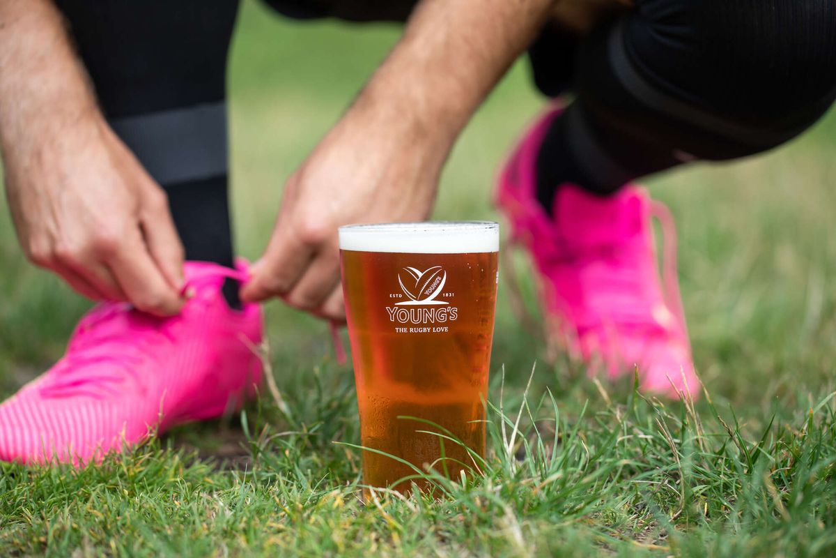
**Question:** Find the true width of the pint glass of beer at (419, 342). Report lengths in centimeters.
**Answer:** I'd estimate 7.4 centimeters.

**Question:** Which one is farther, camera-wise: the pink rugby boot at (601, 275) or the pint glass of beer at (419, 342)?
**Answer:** That would be the pink rugby boot.

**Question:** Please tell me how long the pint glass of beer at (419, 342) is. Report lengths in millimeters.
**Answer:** It's 139 millimeters long.

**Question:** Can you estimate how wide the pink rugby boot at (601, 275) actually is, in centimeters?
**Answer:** It measures about 12.4 centimeters.

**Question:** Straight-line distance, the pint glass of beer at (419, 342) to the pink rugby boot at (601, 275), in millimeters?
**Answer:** They're about 386 millimeters apart.

